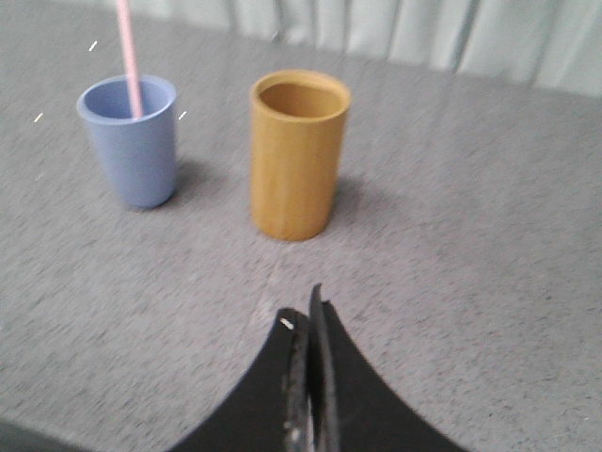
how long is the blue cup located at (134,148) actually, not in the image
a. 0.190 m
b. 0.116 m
b.
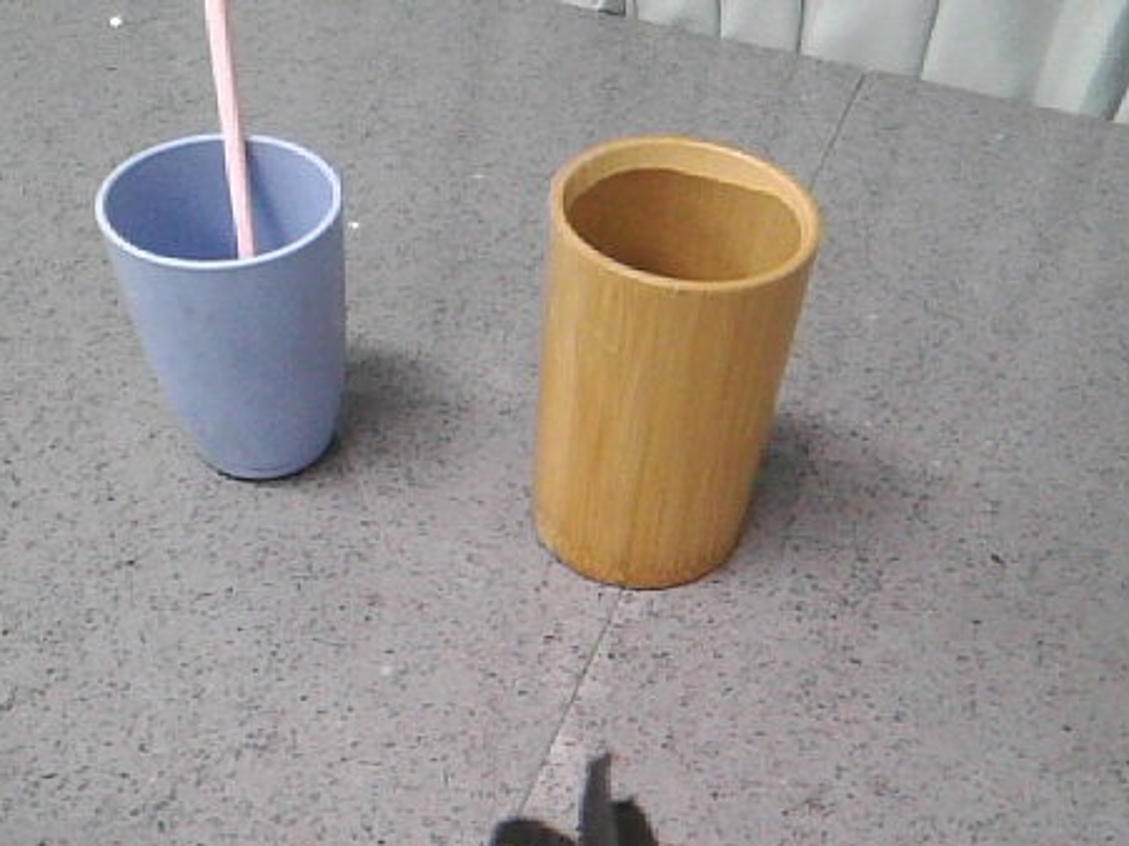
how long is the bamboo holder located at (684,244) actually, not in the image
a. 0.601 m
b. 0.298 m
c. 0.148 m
c.
